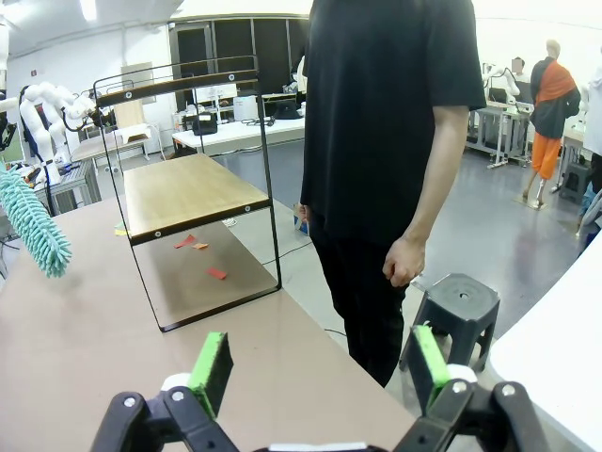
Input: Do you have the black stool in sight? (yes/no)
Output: Yes
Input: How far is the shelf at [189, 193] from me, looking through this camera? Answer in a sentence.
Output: The camera is 532 millimetres from the shelf at [189, 193].
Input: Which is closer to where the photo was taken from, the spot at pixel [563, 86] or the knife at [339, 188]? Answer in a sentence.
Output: I can't answer that: there isn't a knife in the photo.
